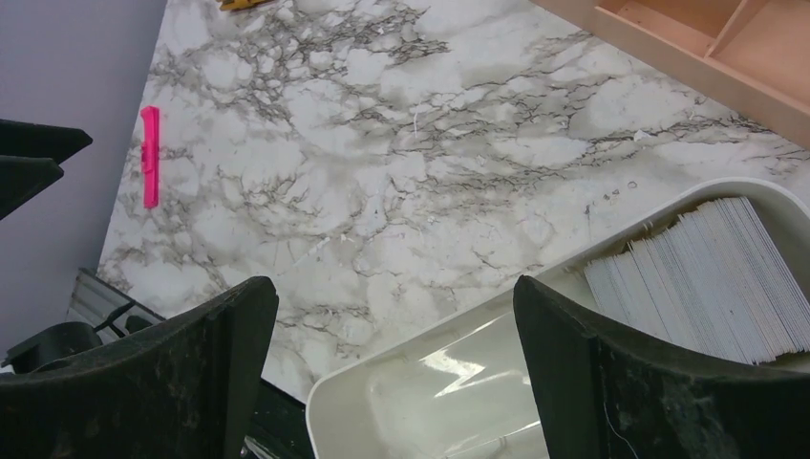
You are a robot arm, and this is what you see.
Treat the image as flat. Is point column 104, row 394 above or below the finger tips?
Below

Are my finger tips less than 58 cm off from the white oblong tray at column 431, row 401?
Yes

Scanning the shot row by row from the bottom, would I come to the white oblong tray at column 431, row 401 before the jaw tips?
Yes

